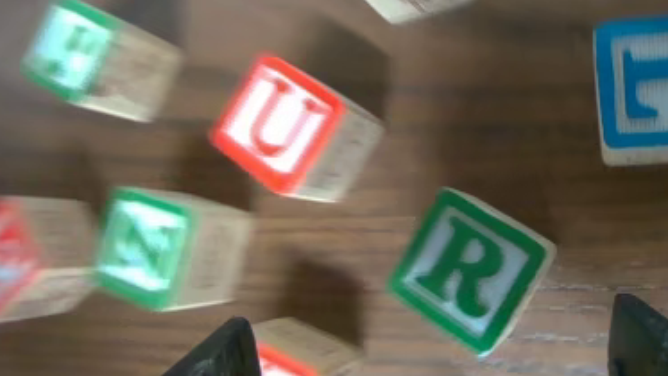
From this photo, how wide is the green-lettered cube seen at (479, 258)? 3.0 centimeters.
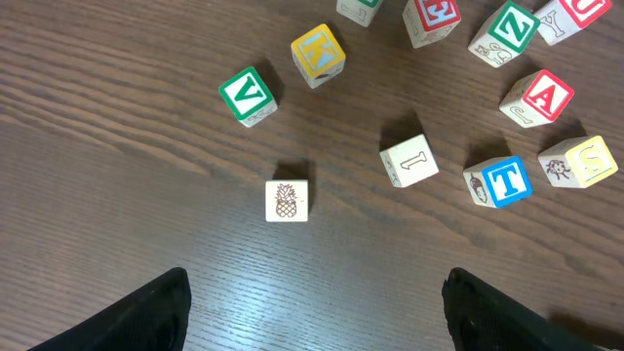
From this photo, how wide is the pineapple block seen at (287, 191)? 3.0 centimeters.
